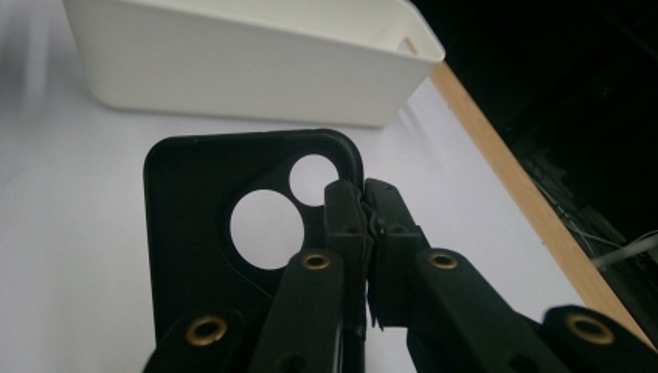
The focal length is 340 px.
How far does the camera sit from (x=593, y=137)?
1.640 m

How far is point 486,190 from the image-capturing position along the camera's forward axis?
1.226ft

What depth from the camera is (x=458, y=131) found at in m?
0.422

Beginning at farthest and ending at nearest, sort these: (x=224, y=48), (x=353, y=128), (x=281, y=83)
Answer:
(x=353, y=128), (x=281, y=83), (x=224, y=48)

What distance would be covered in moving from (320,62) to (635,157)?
191.8 cm

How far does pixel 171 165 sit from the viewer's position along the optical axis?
8.6cm

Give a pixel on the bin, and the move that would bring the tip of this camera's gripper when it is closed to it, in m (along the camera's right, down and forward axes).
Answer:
[233,70], offset (-0.077, -0.090, 0.130)

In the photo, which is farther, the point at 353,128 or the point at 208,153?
the point at 353,128

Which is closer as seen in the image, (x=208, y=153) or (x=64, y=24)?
(x=208, y=153)

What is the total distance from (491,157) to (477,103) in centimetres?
119.3

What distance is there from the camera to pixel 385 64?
27.3 centimetres

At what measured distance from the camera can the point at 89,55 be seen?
0.213 m

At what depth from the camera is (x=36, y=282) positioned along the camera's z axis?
6.95 inches

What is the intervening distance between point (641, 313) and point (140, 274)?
1966 mm

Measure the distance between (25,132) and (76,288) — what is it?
0.115 metres

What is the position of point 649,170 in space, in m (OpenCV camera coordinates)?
(1.461, -0.073, 1.525)

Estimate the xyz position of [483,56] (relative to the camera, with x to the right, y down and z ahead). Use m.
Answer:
(0.636, -0.530, 1.375)

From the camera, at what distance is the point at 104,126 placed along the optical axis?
9.52 inches
